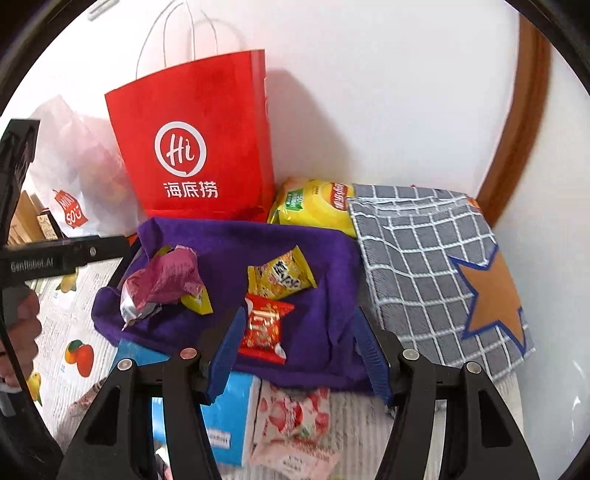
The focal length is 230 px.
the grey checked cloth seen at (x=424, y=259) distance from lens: 295 millimeters
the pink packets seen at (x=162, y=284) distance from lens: 211 millimeters
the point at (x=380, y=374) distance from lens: 72 millimeters
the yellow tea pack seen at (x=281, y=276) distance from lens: 251 millimeters
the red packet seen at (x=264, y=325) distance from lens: 227 millimeters
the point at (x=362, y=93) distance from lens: 284 millimeters
